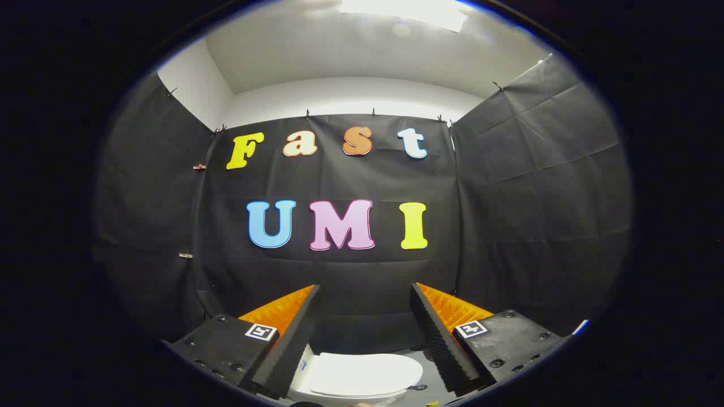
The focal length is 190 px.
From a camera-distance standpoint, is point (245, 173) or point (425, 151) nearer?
point (245, 173)

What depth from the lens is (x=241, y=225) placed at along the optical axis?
0.908 m

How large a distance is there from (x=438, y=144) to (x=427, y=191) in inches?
19.12

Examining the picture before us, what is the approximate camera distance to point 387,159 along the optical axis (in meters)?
1.125

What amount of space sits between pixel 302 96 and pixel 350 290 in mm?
2184

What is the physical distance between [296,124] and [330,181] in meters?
0.664

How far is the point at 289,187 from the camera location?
1004mm

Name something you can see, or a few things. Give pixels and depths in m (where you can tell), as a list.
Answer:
- plain white wall (351,95): 1.669 m
- white toilet (317,390)
- bright light panel (404,11)
- small dark fitting (417,388)

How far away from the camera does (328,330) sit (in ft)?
2.585

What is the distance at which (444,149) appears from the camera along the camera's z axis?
1.211 m

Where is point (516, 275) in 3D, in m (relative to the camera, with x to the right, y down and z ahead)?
(0.704, 0.349, 0.612)

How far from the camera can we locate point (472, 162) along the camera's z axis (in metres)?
1.034

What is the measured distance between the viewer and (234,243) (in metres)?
0.871

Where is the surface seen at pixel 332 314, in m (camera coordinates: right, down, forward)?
(-0.184, 0.623, 0.821)

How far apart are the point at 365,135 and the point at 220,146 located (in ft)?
4.008

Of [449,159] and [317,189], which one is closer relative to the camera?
[317,189]

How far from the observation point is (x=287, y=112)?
151.4 cm

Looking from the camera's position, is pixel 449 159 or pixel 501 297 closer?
pixel 501 297
